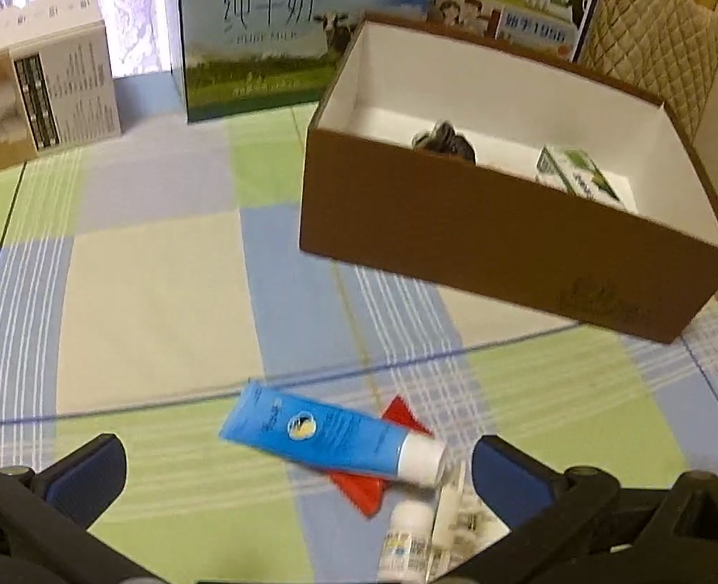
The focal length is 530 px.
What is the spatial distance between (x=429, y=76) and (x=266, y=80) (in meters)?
0.174

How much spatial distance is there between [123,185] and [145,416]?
23.8cm

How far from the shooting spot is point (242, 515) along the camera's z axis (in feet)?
0.947

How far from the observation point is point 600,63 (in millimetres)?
712

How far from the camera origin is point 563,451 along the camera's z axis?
0.344 meters

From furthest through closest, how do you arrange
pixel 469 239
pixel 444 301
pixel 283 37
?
pixel 283 37
pixel 444 301
pixel 469 239

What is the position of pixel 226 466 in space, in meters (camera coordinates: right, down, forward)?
(-0.080, 0.107, 0.307)

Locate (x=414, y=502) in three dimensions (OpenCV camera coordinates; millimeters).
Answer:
(34, 119, 285)

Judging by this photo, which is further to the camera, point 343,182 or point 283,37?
point 283,37

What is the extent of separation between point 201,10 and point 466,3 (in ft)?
1.047

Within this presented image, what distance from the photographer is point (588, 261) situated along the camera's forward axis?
14.62 inches

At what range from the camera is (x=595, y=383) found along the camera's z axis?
0.385 meters

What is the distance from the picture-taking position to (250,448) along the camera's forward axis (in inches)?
12.49

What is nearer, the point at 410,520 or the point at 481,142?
the point at 410,520

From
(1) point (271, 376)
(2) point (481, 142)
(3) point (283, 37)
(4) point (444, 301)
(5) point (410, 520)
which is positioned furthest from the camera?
(2) point (481, 142)

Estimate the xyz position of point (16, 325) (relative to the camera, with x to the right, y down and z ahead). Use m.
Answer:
(-0.257, 0.024, 0.342)

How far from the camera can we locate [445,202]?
360 millimetres

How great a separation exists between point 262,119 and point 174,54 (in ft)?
0.400

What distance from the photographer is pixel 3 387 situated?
1.014 feet

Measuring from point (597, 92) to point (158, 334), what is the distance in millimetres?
492

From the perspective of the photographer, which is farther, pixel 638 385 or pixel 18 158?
pixel 18 158

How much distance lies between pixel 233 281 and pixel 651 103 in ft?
1.553

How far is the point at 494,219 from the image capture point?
14.29 inches
